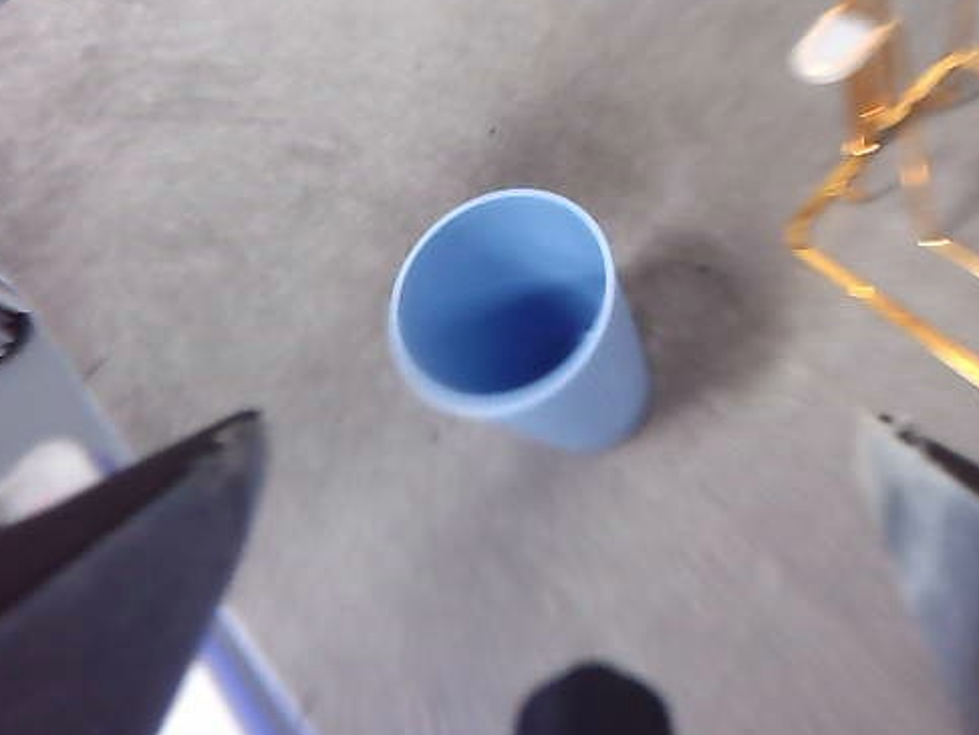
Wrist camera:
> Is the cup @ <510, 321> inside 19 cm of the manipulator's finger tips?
no
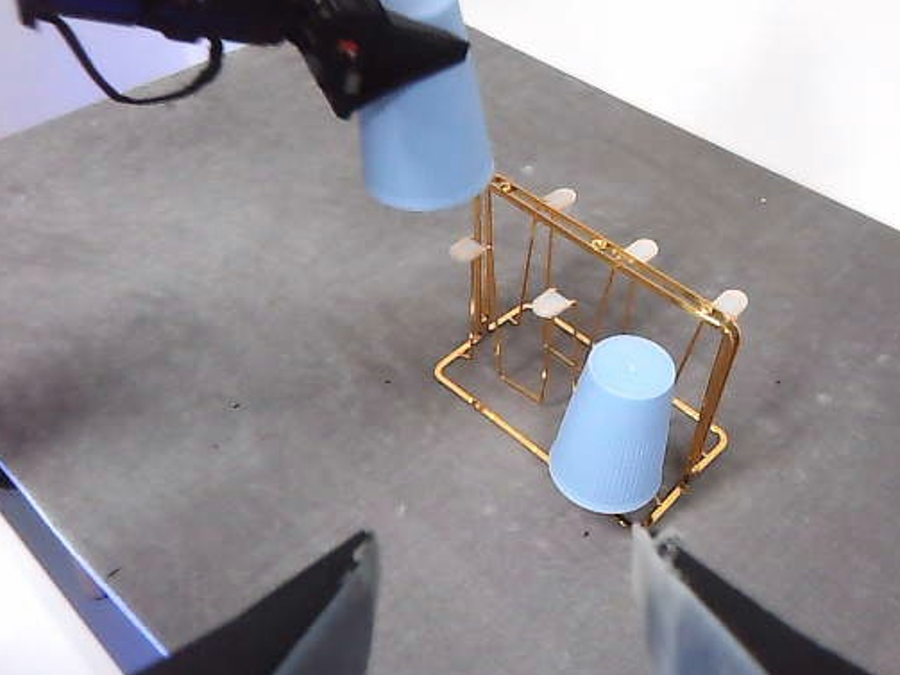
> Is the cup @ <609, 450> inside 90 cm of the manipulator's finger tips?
yes
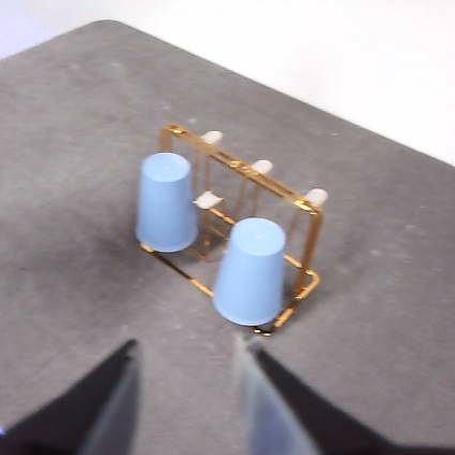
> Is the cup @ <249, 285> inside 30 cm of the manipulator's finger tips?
no
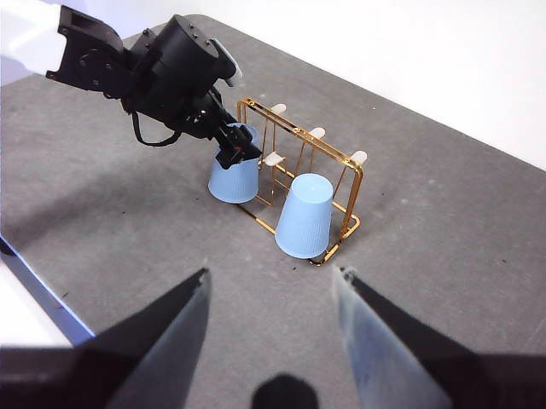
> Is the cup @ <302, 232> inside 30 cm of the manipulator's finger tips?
no
